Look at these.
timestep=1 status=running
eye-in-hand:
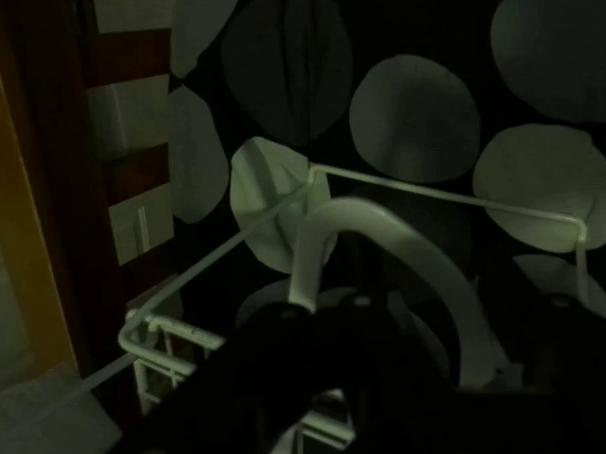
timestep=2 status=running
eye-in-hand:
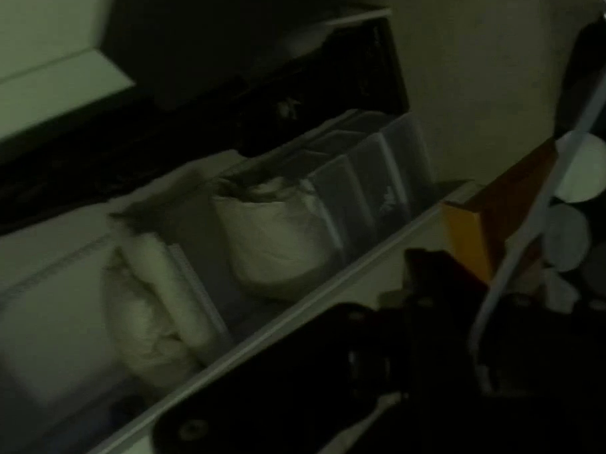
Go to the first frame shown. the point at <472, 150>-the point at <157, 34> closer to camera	The point at <472, 150>.
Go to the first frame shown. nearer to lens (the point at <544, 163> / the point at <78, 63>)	The point at <544, 163>.
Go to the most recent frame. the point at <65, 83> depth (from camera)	1020 mm.
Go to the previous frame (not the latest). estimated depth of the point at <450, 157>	327 mm.
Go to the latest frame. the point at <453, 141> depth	1884 mm.
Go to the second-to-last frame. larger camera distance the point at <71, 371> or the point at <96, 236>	The point at <96, 236>.
